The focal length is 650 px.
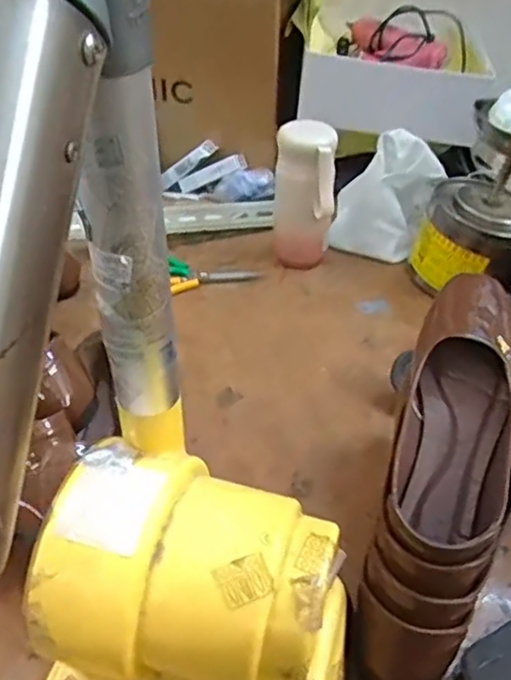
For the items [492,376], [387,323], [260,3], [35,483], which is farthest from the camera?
[260,3]

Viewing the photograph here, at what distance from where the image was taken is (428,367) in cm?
53.2

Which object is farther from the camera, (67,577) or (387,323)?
(387,323)

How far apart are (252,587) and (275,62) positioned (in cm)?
78.4

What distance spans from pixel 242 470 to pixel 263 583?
1.003 ft

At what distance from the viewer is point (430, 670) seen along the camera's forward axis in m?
0.43

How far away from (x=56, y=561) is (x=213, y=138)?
0.79 m

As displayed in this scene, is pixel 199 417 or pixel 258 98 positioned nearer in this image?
pixel 199 417

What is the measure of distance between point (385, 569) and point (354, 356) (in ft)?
1.06

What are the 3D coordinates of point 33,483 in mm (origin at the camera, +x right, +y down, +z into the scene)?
(-157, 102, 462)

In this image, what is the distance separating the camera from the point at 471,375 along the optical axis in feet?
1.73

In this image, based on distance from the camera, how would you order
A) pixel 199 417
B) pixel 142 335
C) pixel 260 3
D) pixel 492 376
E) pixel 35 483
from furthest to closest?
1. pixel 260 3
2. pixel 199 417
3. pixel 492 376
4. pixel 35 483
5. pixel 142 335

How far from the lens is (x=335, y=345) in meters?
0.75

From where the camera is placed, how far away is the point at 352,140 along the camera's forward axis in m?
0.97

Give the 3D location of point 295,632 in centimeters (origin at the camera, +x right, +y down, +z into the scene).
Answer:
(2.0, 14.4, 31.6)

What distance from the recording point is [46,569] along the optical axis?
324 mm

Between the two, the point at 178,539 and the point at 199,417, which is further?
the point at 199,417

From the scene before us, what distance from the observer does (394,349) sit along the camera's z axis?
736mm

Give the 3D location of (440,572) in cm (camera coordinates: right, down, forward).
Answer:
(12.2, 15.4, 42.2)

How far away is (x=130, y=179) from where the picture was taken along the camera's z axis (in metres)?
0.26

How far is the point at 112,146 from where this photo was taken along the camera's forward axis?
0.25 metres

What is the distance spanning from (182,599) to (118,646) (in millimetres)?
42

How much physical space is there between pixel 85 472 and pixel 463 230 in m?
0.56
